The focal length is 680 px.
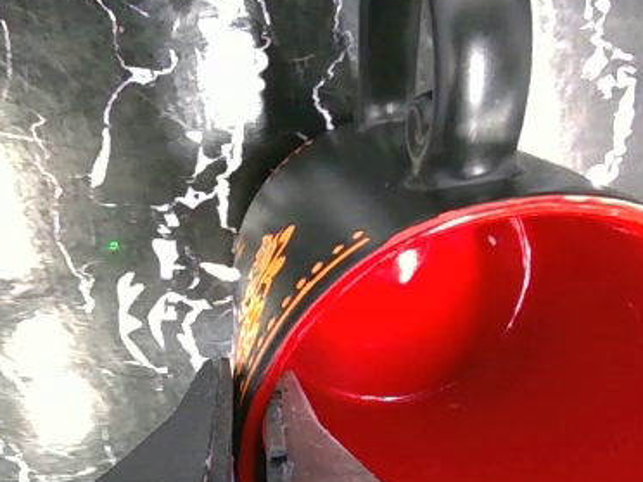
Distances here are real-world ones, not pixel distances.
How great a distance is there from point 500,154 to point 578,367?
8.3 centimetres

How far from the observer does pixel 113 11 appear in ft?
0.695

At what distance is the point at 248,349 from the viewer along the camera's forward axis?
0.423ft

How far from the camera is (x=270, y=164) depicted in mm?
233

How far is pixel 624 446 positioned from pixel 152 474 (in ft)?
0.407

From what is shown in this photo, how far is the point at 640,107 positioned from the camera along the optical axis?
260mm

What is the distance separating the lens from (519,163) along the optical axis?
126mm

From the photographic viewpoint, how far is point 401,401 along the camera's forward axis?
202 millimetres

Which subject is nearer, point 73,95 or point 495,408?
point 495,408

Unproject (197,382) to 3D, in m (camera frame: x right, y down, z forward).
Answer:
(-0.025, 0.028, 0.131)

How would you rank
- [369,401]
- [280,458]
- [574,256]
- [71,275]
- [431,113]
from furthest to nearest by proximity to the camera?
[71,275] → [369,401] → [574,256] → [431,113] → [280,458]

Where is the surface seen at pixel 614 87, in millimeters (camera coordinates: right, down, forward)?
(104, -55, 256)

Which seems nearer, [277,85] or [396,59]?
[396,59]

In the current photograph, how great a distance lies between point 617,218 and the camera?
0.376 ft

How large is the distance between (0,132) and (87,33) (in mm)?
42

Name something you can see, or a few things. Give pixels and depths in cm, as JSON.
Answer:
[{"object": "large dark mug", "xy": [521, 349], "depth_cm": 19.5}]

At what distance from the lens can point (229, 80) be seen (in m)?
0.224

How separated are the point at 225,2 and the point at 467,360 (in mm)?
134
